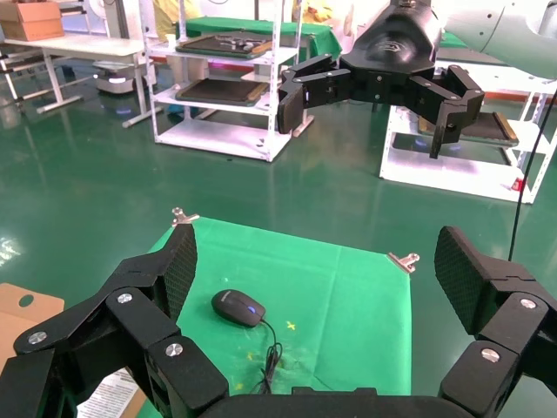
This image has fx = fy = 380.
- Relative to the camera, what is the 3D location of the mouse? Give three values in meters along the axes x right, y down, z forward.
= (-0.106, 0.168, 0.680)
